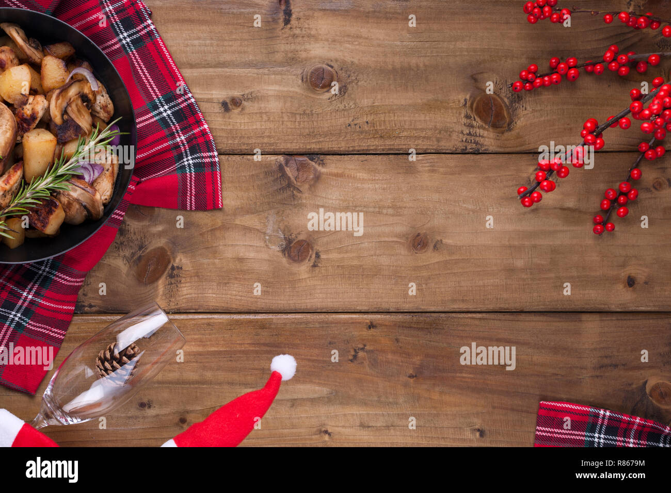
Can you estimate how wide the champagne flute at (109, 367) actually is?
0.064 meters
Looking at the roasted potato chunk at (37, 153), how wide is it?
0.029 meters
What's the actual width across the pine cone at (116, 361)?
0.036 meters
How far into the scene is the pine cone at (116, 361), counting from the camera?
0.580 meters
